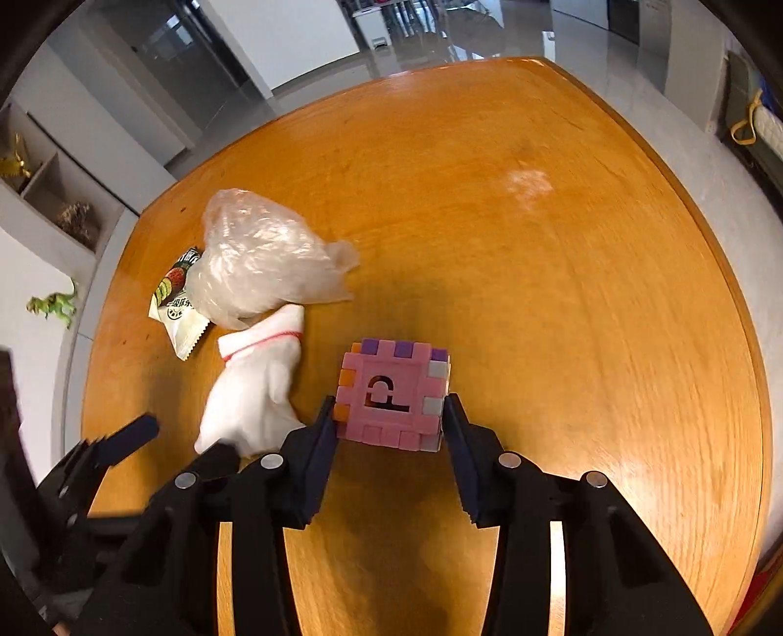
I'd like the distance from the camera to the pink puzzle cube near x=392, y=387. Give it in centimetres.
11.1 centimetres.
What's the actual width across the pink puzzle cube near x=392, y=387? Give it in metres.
0.040 metres.
